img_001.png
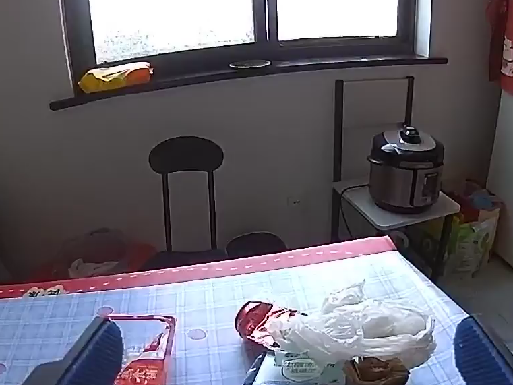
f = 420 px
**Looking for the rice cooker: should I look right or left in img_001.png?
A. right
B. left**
A

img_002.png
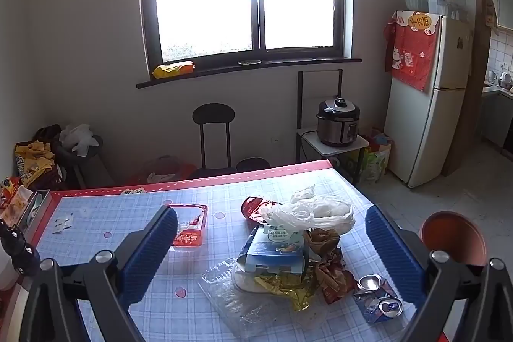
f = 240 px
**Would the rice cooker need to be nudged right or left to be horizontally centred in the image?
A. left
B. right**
A

